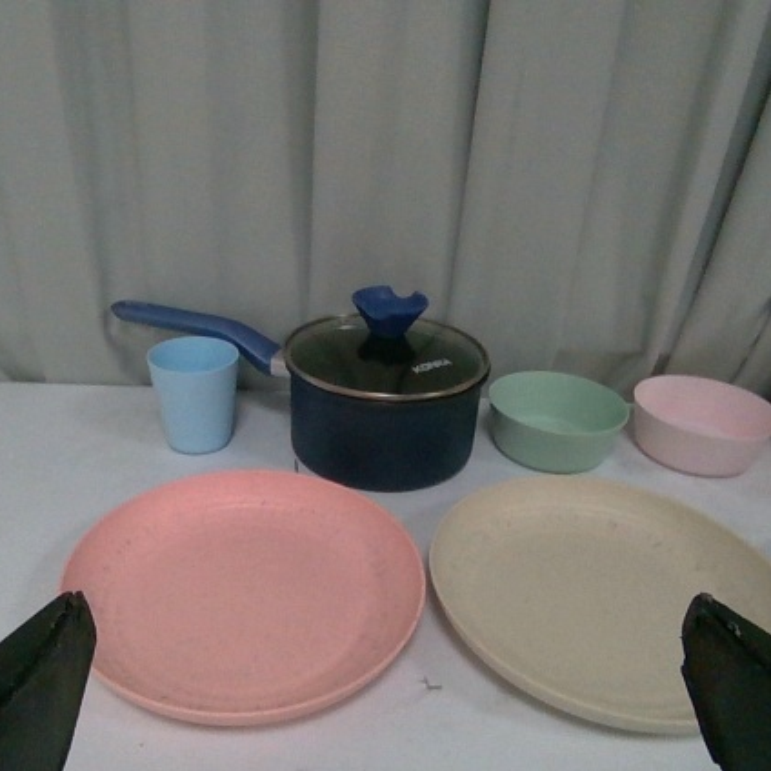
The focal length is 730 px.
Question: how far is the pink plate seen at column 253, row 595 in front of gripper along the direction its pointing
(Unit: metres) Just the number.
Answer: 0.283

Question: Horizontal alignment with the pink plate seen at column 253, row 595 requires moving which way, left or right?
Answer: left

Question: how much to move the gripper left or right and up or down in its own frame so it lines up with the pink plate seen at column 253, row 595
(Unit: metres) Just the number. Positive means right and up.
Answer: (-0.043, -0.250)

